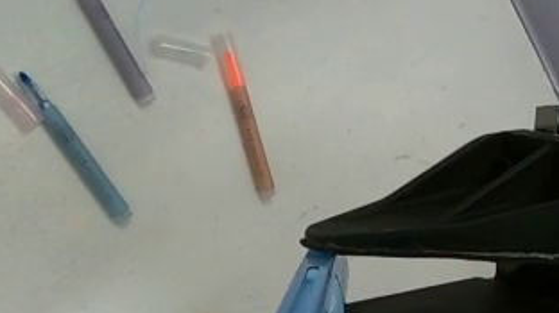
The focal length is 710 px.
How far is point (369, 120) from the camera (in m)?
0.58
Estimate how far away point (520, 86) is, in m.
0.70
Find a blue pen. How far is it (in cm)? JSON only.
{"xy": [97, 181], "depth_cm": 43.2}
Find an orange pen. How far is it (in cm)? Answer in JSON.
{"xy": [221, 42], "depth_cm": 49.9}
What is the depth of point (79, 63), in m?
0.44
